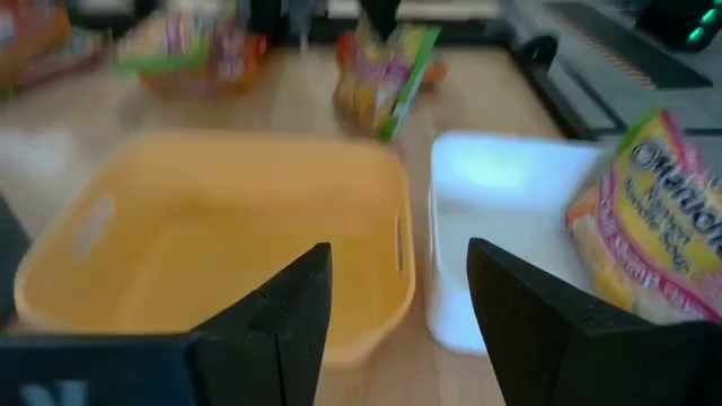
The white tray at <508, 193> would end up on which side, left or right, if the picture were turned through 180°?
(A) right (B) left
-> (B)
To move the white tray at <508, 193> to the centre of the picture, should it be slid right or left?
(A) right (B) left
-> (B)
